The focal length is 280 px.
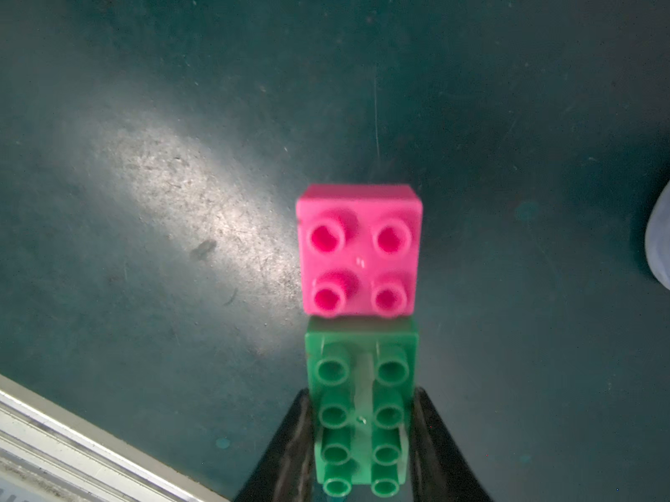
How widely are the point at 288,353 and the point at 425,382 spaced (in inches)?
4.22

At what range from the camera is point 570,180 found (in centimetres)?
16.2

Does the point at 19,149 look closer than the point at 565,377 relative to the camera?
Yes

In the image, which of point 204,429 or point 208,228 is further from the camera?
point 204,429

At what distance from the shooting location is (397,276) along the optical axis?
79 millimetres

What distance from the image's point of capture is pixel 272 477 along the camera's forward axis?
0.214ft

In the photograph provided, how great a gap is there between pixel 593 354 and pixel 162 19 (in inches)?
13.41

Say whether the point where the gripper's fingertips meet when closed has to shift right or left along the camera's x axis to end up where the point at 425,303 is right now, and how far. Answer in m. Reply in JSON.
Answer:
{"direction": "right", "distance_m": 0.057}

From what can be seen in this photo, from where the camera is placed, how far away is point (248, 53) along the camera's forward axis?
0.151 m

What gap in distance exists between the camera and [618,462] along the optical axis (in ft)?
0.776

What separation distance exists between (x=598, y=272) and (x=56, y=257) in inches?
14.22

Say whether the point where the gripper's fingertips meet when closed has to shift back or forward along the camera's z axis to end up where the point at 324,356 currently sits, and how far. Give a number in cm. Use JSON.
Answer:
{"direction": "back", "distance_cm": 1.7}

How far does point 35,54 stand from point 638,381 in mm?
442

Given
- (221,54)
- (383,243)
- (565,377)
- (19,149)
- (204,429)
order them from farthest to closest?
1. (204,429)
2. (565,377)
3. (19,149)
4. (221,54)
5. (383,243)

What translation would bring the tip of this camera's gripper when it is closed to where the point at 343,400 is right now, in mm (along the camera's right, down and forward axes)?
(-3, -9, -13)

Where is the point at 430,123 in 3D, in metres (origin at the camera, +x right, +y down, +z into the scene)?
(0.055, -0.068, 0.156)

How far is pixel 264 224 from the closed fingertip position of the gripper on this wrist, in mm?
119

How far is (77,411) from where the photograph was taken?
241 mm

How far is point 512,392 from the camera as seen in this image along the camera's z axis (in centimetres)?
21.5

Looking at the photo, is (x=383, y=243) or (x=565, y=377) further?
(x=565, y=377)

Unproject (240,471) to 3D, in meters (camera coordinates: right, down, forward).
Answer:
(-0.084, 0.184, 0.259)

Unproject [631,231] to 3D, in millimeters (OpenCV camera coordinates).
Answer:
(191, -11, 170)

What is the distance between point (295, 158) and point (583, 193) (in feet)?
0.580

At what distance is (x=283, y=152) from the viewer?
6.55 inches

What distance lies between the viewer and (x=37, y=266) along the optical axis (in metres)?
0.199

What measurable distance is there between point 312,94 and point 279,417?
22.5 centimetres

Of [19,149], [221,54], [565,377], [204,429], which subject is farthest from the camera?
[204,429]
